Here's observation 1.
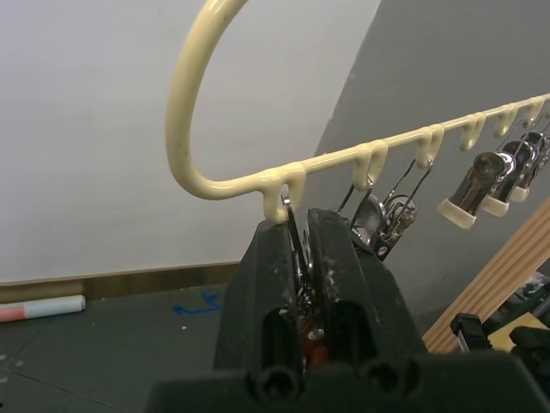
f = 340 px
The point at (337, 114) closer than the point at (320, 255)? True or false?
false

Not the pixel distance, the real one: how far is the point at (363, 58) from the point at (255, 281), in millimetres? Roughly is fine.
948 mm

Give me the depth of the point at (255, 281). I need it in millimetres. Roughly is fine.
70 mm

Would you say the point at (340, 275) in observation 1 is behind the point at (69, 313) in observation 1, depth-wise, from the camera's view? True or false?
false

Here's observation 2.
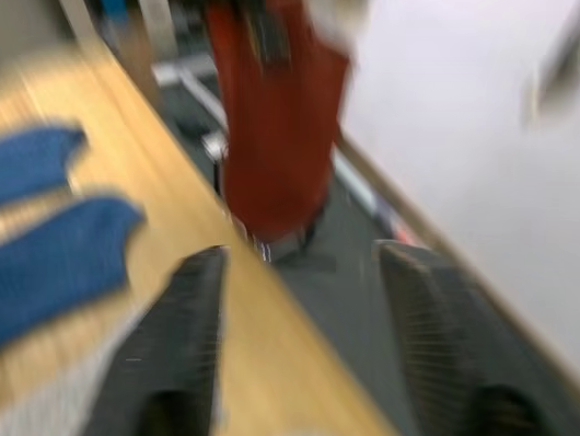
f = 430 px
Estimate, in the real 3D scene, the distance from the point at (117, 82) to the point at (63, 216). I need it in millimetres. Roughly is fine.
202 mm

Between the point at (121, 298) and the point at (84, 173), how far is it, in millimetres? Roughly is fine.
131 mm

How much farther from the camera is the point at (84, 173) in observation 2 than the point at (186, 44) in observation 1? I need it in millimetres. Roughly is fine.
288 mm

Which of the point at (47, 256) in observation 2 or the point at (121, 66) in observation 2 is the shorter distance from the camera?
the point at (47, 256) in observation 2

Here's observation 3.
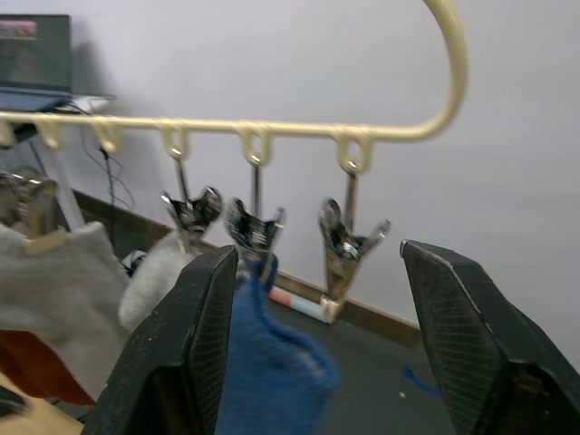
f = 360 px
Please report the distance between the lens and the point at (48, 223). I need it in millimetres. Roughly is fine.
197 mm

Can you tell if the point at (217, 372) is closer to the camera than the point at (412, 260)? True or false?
true

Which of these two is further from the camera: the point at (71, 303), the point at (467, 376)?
the point at (71, 303)

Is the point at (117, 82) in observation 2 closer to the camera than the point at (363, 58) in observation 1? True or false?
true

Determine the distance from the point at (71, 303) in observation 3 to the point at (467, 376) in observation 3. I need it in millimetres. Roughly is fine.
232 mm

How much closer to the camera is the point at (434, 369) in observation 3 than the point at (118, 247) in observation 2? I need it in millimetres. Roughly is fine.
220 mm

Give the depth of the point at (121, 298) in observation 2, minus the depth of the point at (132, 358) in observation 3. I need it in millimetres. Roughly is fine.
226 mm

